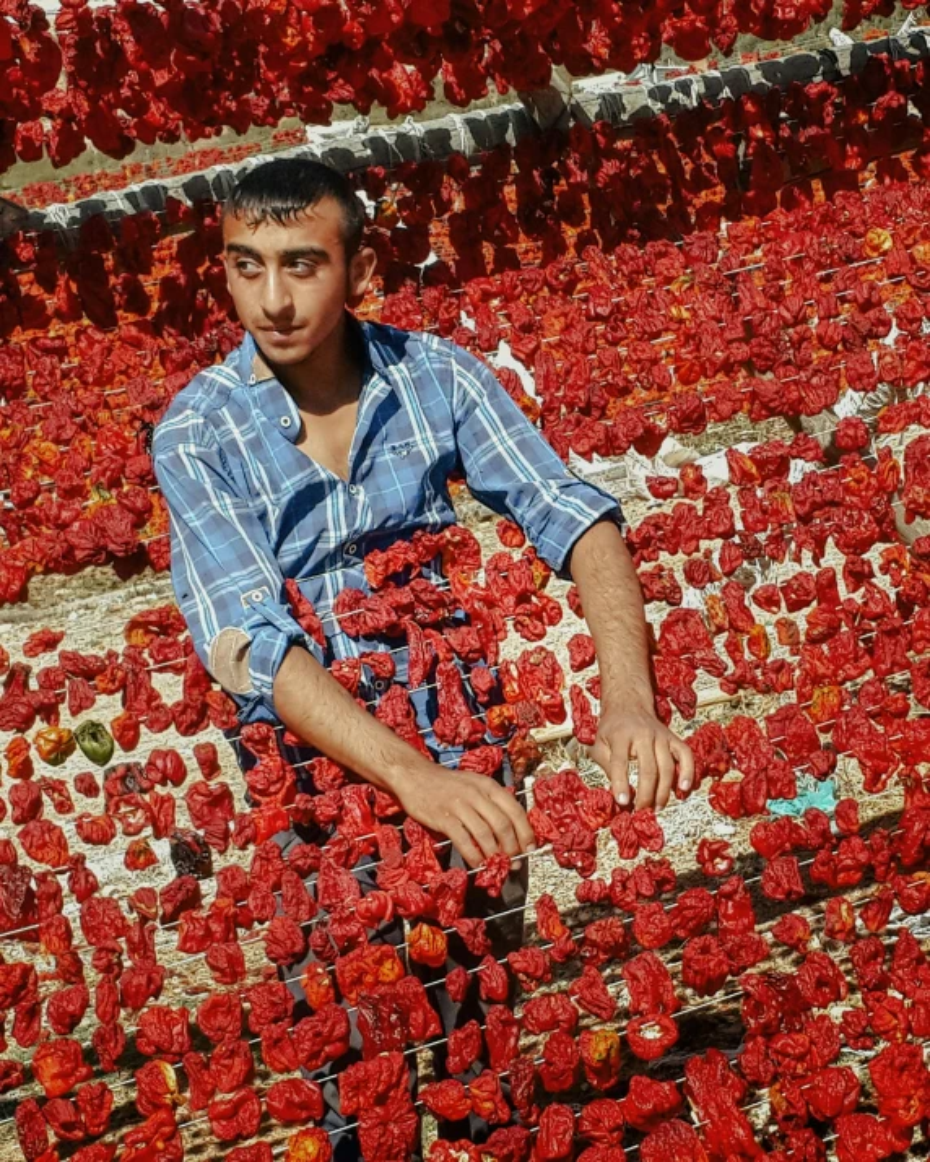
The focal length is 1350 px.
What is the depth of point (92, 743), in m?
2.518
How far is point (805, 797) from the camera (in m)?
3.168
